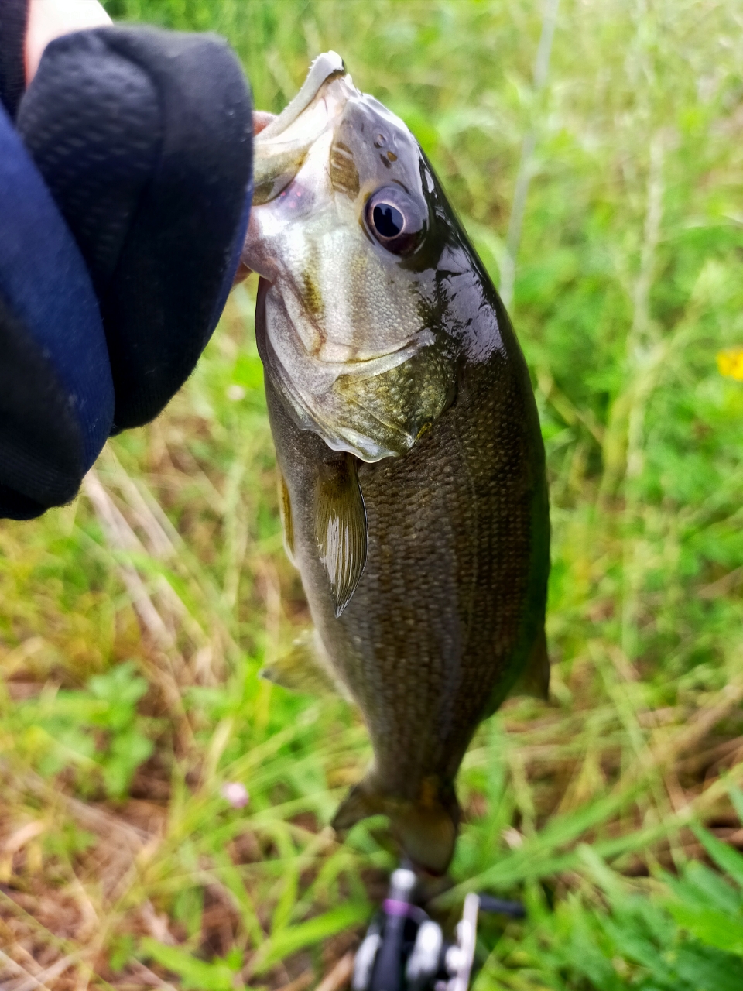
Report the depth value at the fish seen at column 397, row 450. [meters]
0.216 m
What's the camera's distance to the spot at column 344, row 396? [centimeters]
20.7 cm
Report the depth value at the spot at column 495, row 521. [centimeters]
23.4 cm
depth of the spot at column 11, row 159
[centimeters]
14.6 cm
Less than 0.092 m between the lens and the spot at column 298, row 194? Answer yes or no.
no
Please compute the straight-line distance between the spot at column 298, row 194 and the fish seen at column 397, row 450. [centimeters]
6.7 cm
